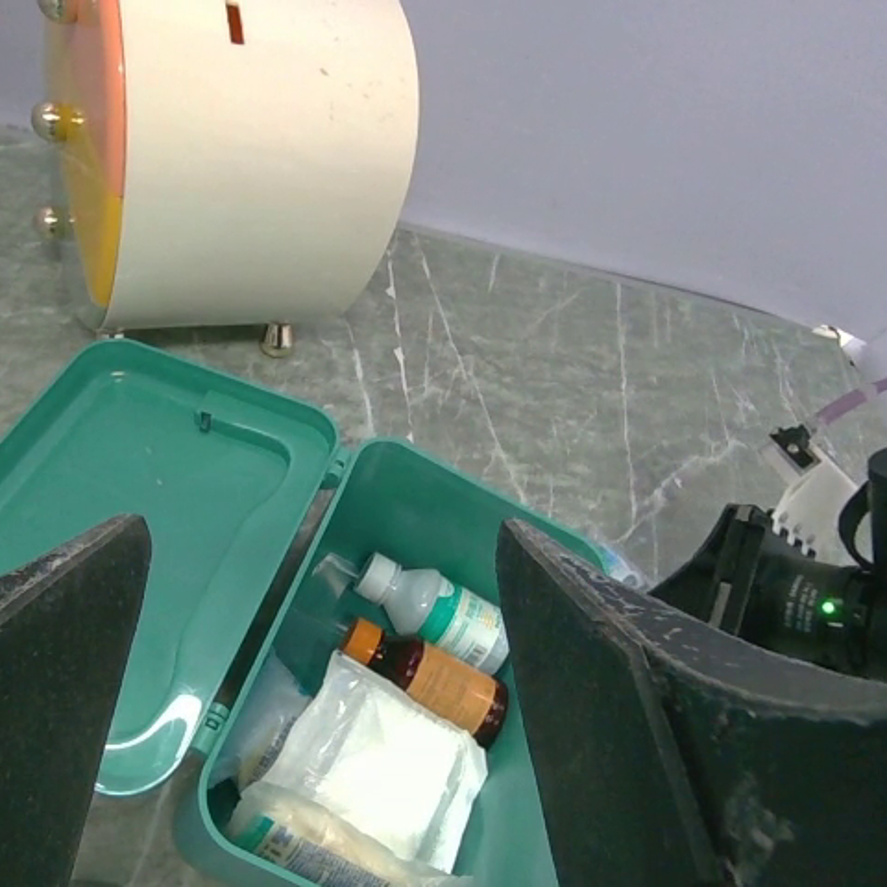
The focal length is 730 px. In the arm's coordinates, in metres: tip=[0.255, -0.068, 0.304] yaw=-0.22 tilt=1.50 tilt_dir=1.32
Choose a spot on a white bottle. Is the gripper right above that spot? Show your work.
White bottle: at (431, 608)
Spot straight below the gripper: (207, 736)
Error right in the image: about 0.137 m
Error up in the image: about 0.106 m
Image right, in the arm's axes = (cos(yaw), sin(yaw)) = (cos(-0.22), sin(-0.22)) = (0.976, -0.218)
Image up, in the arm's axes = (-sin(yaw), cos(yaw)) = (0.218, 0.976)
Move = error right * image right + error up * image up = 0.137 * (0.976, -0.218) + 0.106 * (0.218, 0.976) = (0.157, 0.074) m
New position = tip + move = (0.255, -0.068) + (0.157, 0.074) = (0.412, 0.006) m
Length of the move = sqrt(0.157^2 + 0.074^2) = 0.174 m
Lined up (within 0.02 m)? 0.174 >= 0.02, so no
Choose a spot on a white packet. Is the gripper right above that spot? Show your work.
White packet: at (370, 753)
Spot straight below the gripper: (207, 736)
Error right in the image: about 0.097 m
Error up in the image: about 0.019 m, after correcting for the viewing angle (in raw pixels, the point is below the landing spot)
Image right, in the arm's axes = (cos(yaw), sin(yaw)) = (cos(-0.22), sin(-0.22)) = (0.976, -0.218)
Image up, in the arm's axes = (-sin(yaw), cos(yaw)) = (0.218, 0.976)
Move = error right * image right + error up * image up = 0.097 * (0.976, -0.218) + 0.019 * (0.218, 0.976) = (0.099, -0.003) m
New position = tip + move = (0.255, -0.068) + (0.099, -0.003) = (0.354, -0.071) m
Length of the move = sqrt(0.099^2 + (-0.003)^2) = 0.099 m
Lined up (within 0.02 m)? 0.099 >= 0.02, so no
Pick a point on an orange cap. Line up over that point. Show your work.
Orange cap: at (364, 636)
Spot straight below the gripper: (207, 736)
Error right in the image: about 0.097 m
Error up in the image: about 0.084 m
Image right, in the arm's axes = (cos(yaw), sin(yaw)) = (cos(-0.22), sin(-0.22)) = (0.976, -0.218)
Image up, in the arm's axes = (-sin(yaw), cos(yaw)) = (0.218, 0.976)
Move = error right * image right + error up * image up = 0.097 * (0.976, -0.218) + 0.084 * (0.218, 0.976) = (0.113, 0.061) m
New position = tip + move = (0.255, -0.068) + (0.113, 0.061) = (0.368, -0.007) m
Length of the move = sqrt(0.113^2 + 0.061^2) = 0.128 m
Lined up before moving (within 0.02 m)? 0.128 >= 0.02, so no
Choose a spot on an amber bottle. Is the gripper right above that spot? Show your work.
Amber bottle: at (455, 692)
Spot straight below the gripper: (207, 736)
Error right in the image: about 0.149 m
Error up in the image: about 0.056 m
Image right, in the arm's axes = (cos(yaw), sin(yaw)) = (cos(-0.22), sin(-0.22)) = (0.976, -0.218)
Image up, in the arm's axes = (-sin(yaw), cos(yaw)) = (0.218, 0.976)
Move = error right * image right + error up * image up = 0.149 * (0.976, -0.218) + 0.056 * (0.218, 0.976) = (0.158, 0.022) m
New position = tip + move = (0.255, -0.068) + (0.158, 0.022) = (0.413, -0.046) m
Length of the move = sqrt(0.158^2 + 0.022^2) = 0.160 m
Lined up (within 0.02 m)? 0.160 >= 0.02, so no
